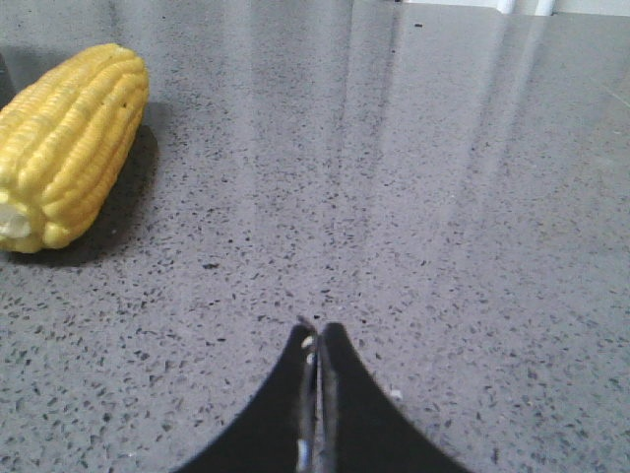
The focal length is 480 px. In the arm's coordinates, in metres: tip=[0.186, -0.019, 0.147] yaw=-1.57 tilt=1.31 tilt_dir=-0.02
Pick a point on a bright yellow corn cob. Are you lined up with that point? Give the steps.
Bright yellow corn cob: at (68, 144)
Where the gripper would land if lowered straight down: (316, 446)
Gap right in the image ≈ -0.095 m
Gap up in the image ≈ 0.095 m
Image right, in the arm's axes = (cos(yaw), sin(yaw)) = (cos(-1.57), sin(-1.57)) = (0.001, -1.000)
Image up, in the arm's axes = (-sin(yaw), cos(yaw)) = (1.000, 0.001)
Move = gap right × image right + gap up × image up = -0.095 × (0.001, -1.000) + 0.095 × (1.000, 0.001) = (0.095, 0.095) m
Target = tip + move = (0.186, -0.019) + (0.095, 0.095) = (0.281, 0.076) m
Distance to move = √(0.095² + 0.095²) = 0.134 m
Lined up (within 0.02 m)? 0.134 ≥ 0.02, so no
